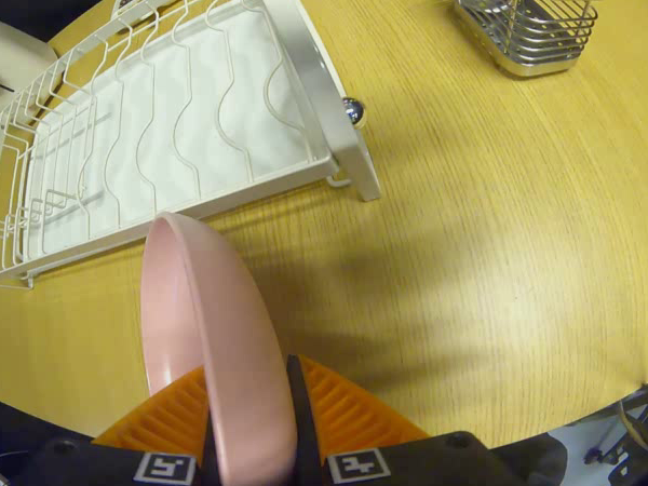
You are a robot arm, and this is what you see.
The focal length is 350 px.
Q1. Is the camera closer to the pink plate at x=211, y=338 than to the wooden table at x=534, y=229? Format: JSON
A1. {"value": true}

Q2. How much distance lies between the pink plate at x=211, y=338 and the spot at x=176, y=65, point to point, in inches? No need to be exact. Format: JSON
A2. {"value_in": 12}

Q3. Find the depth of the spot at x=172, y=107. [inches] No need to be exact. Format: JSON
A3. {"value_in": 11}

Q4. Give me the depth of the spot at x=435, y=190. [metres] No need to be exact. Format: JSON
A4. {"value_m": 0.21}

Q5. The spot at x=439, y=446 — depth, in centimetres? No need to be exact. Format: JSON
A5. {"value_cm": 7}

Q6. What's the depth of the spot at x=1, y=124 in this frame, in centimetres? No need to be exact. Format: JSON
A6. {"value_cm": 27}

